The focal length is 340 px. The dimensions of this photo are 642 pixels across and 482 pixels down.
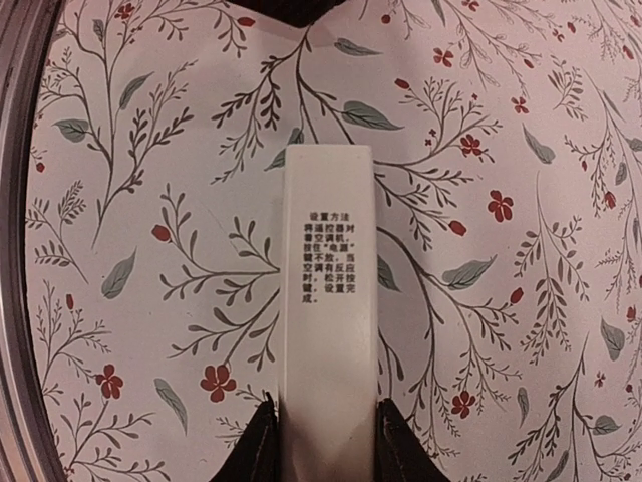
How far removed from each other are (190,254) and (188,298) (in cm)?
2.1

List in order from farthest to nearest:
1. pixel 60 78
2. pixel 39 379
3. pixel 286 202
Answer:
pixel 60 78 > pixel 39 379 > pixel 286 202

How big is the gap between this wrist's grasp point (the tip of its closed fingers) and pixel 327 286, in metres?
0.04

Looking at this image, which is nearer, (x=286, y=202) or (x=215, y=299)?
(x=286, y=202)

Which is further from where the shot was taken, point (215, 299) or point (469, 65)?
point (469, 65)

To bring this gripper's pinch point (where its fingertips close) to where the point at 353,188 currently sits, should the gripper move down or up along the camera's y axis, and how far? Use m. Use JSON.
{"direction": "up", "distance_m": 0.068}

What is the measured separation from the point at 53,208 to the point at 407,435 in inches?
8.15

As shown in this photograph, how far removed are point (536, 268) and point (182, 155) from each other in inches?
7.73

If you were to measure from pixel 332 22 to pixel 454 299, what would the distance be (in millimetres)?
169

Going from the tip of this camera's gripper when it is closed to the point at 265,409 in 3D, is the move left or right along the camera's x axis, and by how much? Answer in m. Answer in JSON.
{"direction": "left", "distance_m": 0.017}

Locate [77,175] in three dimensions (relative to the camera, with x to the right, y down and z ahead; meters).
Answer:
(-0.140, -0.036, 0.159)

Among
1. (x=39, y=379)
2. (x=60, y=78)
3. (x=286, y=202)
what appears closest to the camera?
(x=286, y=202)

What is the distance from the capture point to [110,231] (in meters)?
0.16

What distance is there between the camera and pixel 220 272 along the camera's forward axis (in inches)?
6.13

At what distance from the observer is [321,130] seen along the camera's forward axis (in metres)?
0.17

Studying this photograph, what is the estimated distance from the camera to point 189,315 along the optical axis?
6.01 inches

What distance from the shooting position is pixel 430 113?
16.9 cm

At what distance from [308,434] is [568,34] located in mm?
303

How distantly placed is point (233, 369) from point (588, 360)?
203 millimetres

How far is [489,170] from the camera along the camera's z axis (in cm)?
16.6

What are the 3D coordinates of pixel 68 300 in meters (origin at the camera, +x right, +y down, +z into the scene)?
(-0.140, 0.034, 0.151)

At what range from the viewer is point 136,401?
0.478ft

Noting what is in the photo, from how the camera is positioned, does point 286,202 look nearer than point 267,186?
Yes

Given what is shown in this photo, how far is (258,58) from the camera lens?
0.558ft

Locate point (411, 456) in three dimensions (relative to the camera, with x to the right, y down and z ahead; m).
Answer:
(0.019, 0.047, 0.062)

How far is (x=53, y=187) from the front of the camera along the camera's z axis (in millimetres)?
158

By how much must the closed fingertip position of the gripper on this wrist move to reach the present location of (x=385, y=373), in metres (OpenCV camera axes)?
(0.029, 0.011, 0.058)
